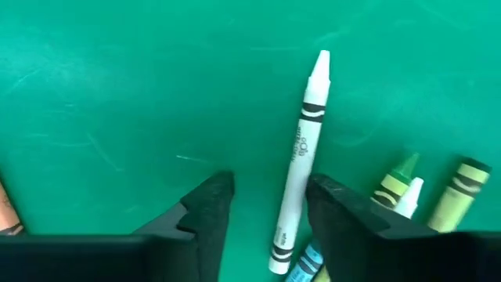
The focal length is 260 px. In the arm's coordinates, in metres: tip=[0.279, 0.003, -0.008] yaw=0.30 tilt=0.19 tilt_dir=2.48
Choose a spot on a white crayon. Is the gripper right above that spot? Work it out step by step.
White crayon: at (300, 149)
Spot straight below the gripper: (273, 181)
Error right in the picture ~ 0.010 m
Error up in the picture ~ 0.015 m
Picture right, in the arm's axes = (cos(yaw), sin(yaw)) = (cos(0.30), sin(0.30)) = (0.955, 0.296)
Picture up, in the arm's axes = (-sin(yaw), cos(yaw)) = (-0.296, 0.955)
Move = error right * picture right + error up * picture up = 0.010 * (0.955, 0.296) + 0.015 * (-0.296, 0.955) = (0.005, 0.017) m
Goal = tip + move = (0.279, 0.003) + (0.005, 0.017) = (0.284, 0.020) m
Length of the move = sqrt(0.005**2 + 0.017**2) = 0.018 m
Lined up (within 0.02 m)? 0.018 < 0.02, so yes
